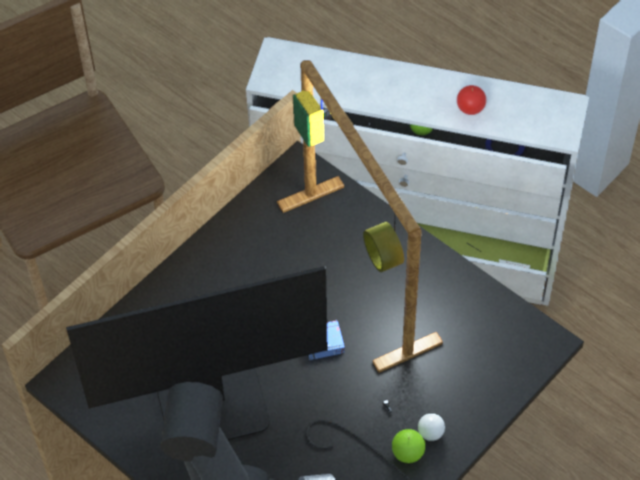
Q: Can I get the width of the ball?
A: 0.05 m
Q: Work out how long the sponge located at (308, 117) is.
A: 0.12 m
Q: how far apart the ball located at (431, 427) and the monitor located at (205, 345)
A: 0.52 m
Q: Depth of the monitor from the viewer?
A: 3.28 m
